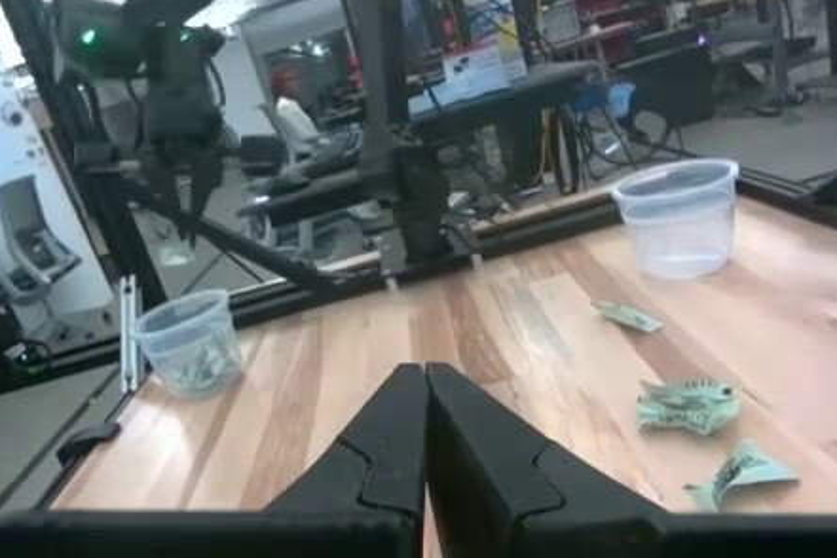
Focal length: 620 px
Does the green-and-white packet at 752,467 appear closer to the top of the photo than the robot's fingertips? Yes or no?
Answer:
no
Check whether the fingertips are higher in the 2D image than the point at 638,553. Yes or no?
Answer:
yes
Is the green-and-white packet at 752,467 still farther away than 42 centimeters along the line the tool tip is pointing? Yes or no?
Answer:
no
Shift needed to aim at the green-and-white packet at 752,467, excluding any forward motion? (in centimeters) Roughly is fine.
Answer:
20 right, 15 down
